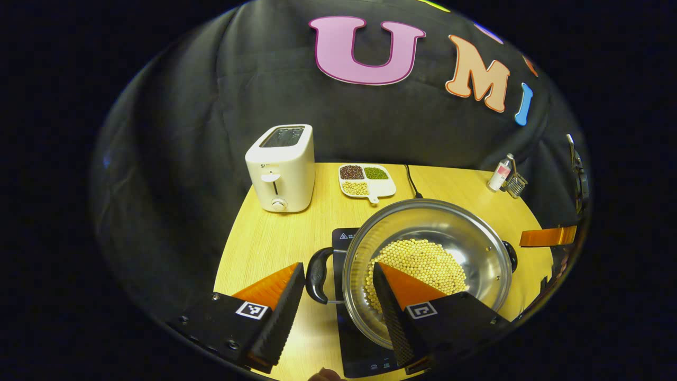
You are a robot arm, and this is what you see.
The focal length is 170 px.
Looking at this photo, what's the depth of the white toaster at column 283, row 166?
About 282 mm.
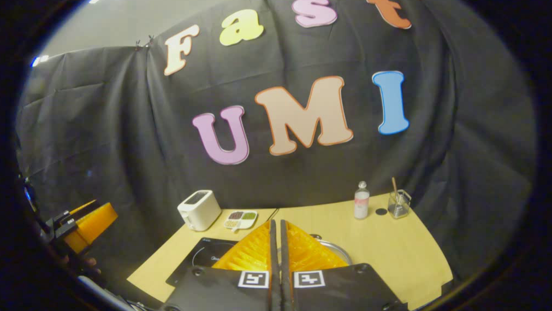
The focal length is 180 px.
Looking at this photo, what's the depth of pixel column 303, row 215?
About 788 mm.
